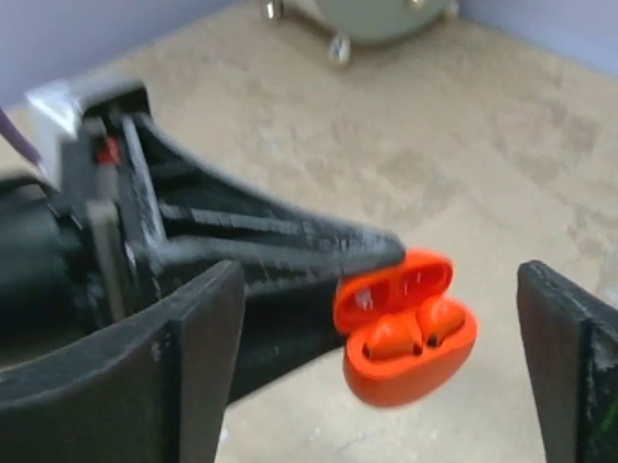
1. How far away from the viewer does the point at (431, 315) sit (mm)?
Approximately 197 mm.
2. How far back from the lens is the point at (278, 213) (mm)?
The point at (278, 213) sits about 210 mm away.
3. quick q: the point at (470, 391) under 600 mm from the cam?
Yes
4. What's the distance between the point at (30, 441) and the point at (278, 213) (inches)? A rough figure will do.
It comes to 6 in.
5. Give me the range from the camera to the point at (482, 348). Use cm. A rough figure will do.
I'd say 36 cm.
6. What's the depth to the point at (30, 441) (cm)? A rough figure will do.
It's roughly 7 cm from the lens.
